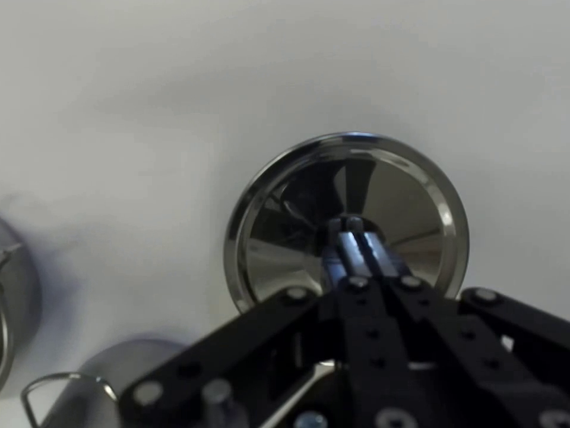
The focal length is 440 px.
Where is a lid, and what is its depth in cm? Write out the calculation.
Position in the image: (409, 208)
Opposite edges: (227, 226), (464, 210)
Apparent size = sqrt((464 - 227)^2 + (226 - 210)^2) = 238 px
Physical size: about 9.9 cm
Depth = focal length * physical size / apparent size = 440 * 9.9 / 238 = 18.3 cm
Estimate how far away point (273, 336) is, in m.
0.104
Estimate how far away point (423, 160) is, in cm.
17.4
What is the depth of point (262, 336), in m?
0.103
